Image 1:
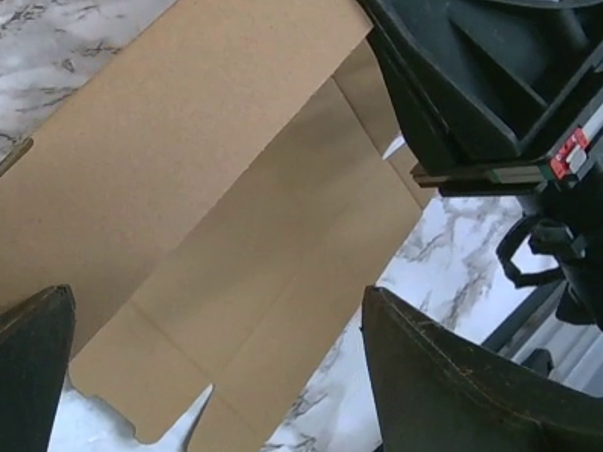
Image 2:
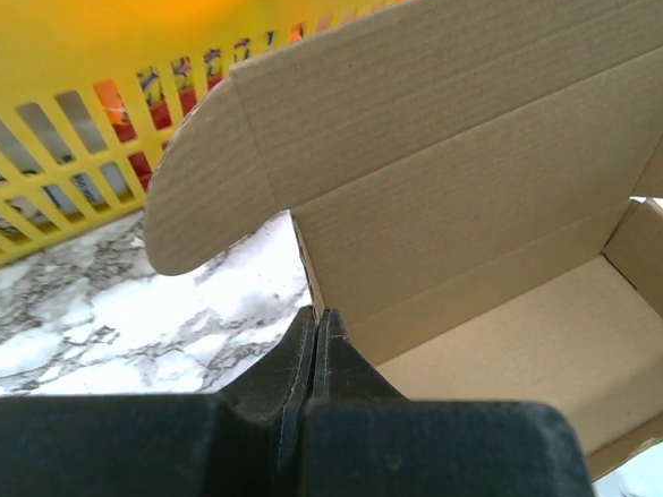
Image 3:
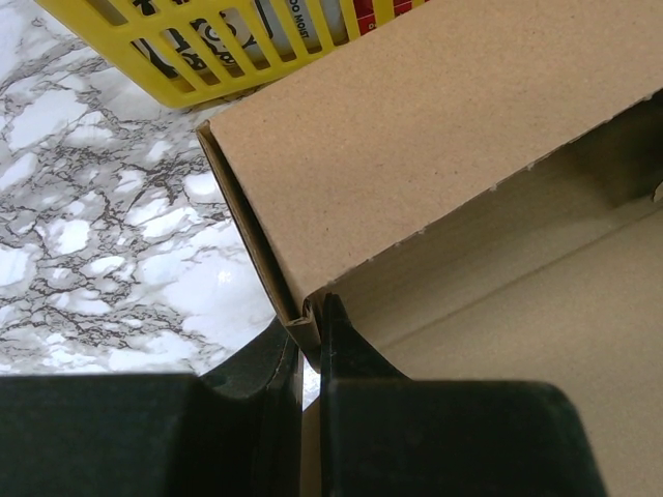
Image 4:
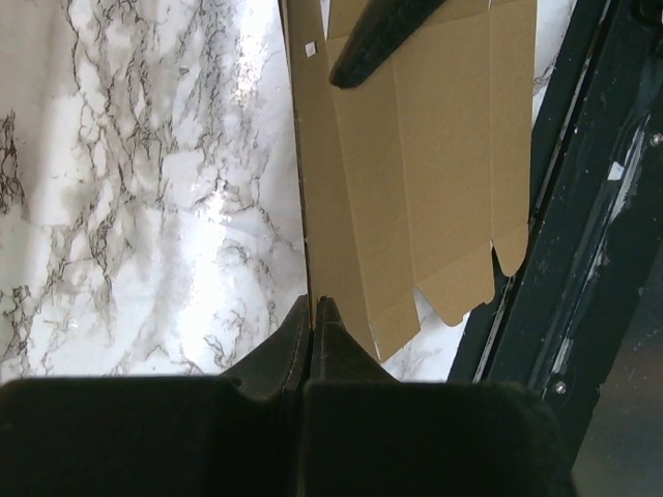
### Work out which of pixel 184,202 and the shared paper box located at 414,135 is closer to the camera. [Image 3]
The shared paper box located at 414,135.

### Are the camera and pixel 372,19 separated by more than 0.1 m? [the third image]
Yep.

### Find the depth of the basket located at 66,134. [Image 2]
~0.195 m.

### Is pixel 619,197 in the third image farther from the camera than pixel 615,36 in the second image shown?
Yep.

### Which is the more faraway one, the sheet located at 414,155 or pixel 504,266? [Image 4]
Pixel 504,266.

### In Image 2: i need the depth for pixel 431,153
~0.138 m.

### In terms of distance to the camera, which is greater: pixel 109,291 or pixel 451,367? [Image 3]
Pixel 109,291.

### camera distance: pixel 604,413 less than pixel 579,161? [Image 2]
Nope.

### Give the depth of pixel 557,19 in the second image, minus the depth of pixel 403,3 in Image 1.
-0.087 m.

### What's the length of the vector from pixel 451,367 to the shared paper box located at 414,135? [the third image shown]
~0.097 m.

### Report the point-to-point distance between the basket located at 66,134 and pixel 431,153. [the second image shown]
~0.158 m.

